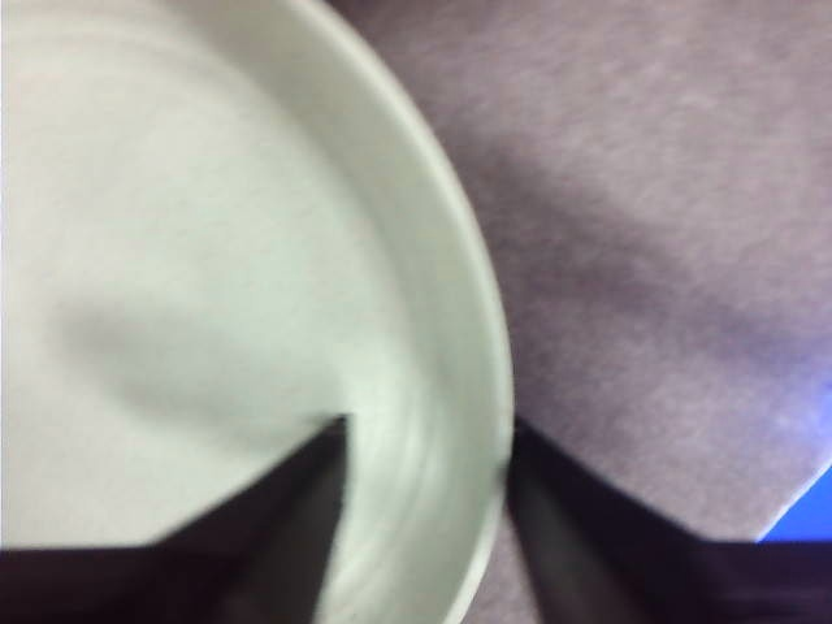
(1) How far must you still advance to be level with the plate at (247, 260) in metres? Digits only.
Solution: 0.011
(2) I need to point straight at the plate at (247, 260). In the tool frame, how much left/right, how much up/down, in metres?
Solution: left by 0.039; up by 0.037
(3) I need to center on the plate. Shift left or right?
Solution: left
